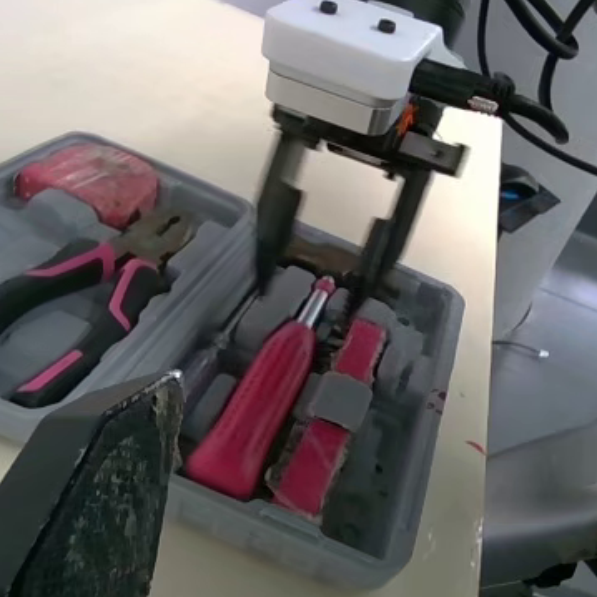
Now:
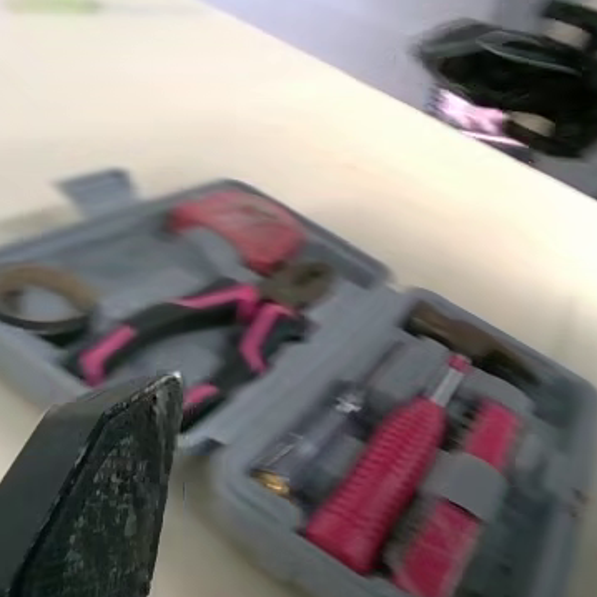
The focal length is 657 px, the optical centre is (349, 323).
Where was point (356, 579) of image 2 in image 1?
[238, 505]
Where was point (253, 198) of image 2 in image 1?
[103, 149]
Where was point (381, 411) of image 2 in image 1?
[251, 345]
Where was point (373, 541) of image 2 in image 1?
[252, 468]
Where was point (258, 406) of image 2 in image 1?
[128, 363]
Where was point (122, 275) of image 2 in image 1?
out of view
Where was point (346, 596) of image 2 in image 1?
[232, 521]
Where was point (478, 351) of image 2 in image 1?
[343, 272]
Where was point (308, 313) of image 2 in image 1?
[173, 262]
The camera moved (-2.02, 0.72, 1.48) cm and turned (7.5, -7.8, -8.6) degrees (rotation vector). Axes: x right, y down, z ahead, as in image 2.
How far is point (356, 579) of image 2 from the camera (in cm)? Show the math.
Same point in image 1: (238, 505)
Lens distortion: small
Corrected for the turn = (238, 505) rotated by (-7.5, 7.8, 8.6) degrees = (292, 585)
Parallax in x = 292 - 356 = -64 px
Pixels from centre = 292 - 349 = -57 px
Depth = (focal length * move right - pixels from centre * move ahead) / parallax = (657 * (-2.02) - (-57) * 1.48) / (-64) = (-1327.14 - (-84.36)) / (-64) = -1242.78 / (-64) = 19.4 cm
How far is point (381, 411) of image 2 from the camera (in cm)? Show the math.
Same point in image 1: (251, 345)
Lens distortion: small
Corrected for the turn = (251, 345) rotated by (-7.5, 7.8, 8.6) degrees = (332, 423)
Parallax in x = 332 - 381 = -49 px
Pixels from centre = 332 - 349 = -17 px
Depth = (focal length * move right - pixels from centre * move ahead) / parallax = (657 * (-2.02) - (-17) * 1.48) / (-49) = (-1327.14 - (-25.16)) / (-49) = -1301.98 / (-49) = 26.6 cm
